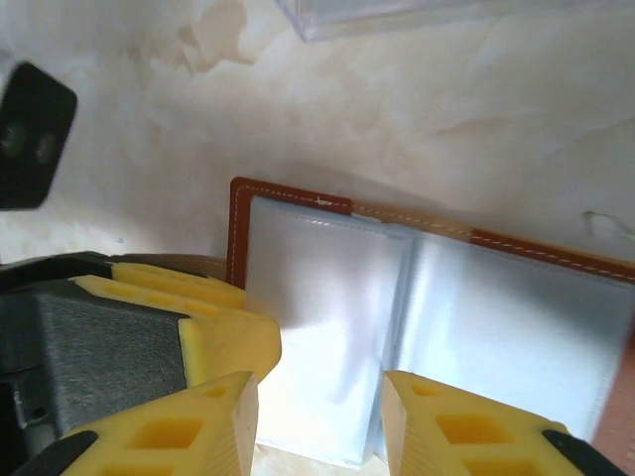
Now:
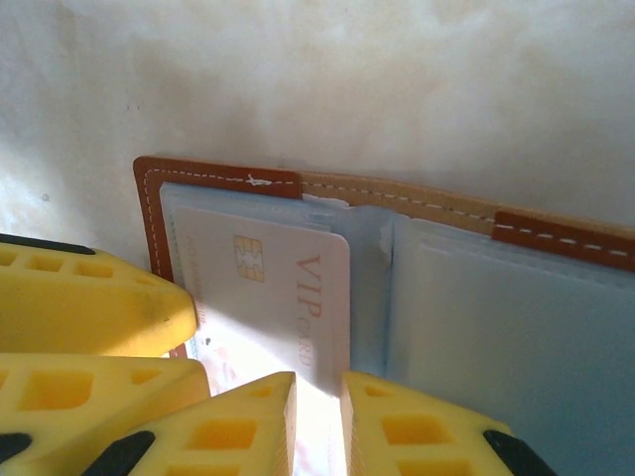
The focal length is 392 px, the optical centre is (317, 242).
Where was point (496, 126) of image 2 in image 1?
[389, 176]
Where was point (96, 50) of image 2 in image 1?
[171, 142]
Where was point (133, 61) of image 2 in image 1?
[194, 149]
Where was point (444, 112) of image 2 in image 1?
[364, 170]
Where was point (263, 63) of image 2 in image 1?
[272, 149]
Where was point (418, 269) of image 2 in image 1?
[357, 253]
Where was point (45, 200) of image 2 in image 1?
[119, 243]
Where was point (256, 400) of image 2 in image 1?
on the gripper
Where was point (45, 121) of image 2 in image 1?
[128, 186]
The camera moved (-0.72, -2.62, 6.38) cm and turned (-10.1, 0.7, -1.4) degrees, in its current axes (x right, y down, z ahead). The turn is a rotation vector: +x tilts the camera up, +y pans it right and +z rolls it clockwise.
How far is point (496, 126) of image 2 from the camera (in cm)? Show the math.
In image 1: (389, 176)
Lens distortion: small
With the camera's turn undone = (389, 176) rotated by (10.1, -0.7, 1.4) degrees = (390, 104)
Parallax in x = 390 − 496 = -106 px
Pixels from centre = 390 − 317 = 73 px
Depth = (focal length × move right − pixels from centre × move ahead) / parallax = (392 × (-0.72) − 73 × 6.38) / (-106) = (-282.24 − 465.74) / (-106) = -747.98 / (-106) = 7.1 cm
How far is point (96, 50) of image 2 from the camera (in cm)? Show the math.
In image 1: (171, 142)
Lens distortion: small
With the camera's turn undone = (171, 142) rotated by (10.1, -0.7, 1.4) degrees = (159, 59)
Parallax in x = 159 − 96 = 63 px
Pixels from centre = 159 − 317 = -158 px
Depth = (focal length × move right − pixels from centre × move ahead) / parallax = (392 × (-0.72) − (-158) × 6.38) / 63 = (-282.24 − (-1008.04)) / 63 = 725.8 / 63 = 11.5 cm
